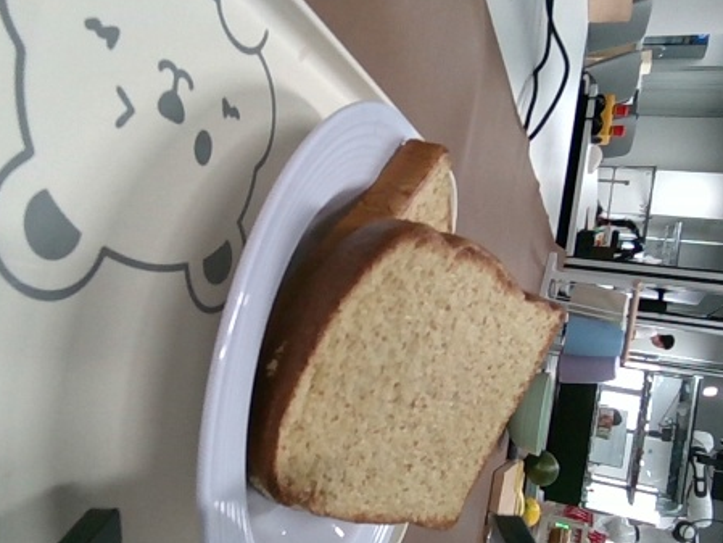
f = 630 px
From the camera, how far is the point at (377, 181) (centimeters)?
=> About 25.4cm from the camera.
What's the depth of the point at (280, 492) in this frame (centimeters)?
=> Roughly 19.5cm from the viewpoint.
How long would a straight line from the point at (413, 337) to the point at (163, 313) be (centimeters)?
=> Estimated: 8.3cm.
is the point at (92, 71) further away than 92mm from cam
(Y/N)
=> Y
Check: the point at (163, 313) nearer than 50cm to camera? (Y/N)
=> Y
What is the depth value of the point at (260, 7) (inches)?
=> It's roughly 8.6in from the lens.
